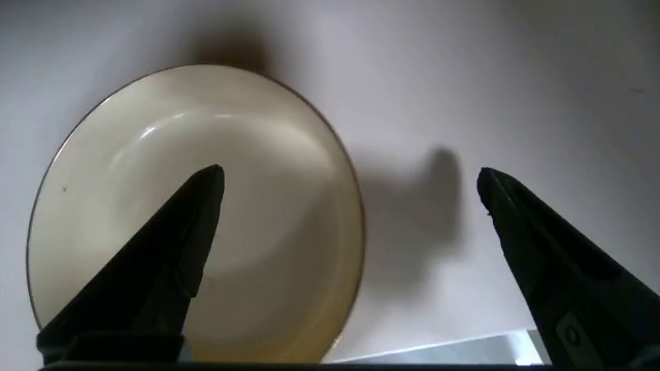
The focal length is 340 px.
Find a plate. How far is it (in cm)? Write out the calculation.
Position in the image: (198, 116)
Endpoints: (44, 176), (364, 247)
Span in pixels = √((364 − 44)² + (247 − 176)²) = 328 px
Physical span ≈ 14.1 cm
Distance = focal length × physical span ÷ span in pixels = 340 × 14.1 ÷ 328 = 14.6 cm
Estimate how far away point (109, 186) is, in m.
0.16
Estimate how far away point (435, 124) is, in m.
0.16
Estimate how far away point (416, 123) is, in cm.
16.2
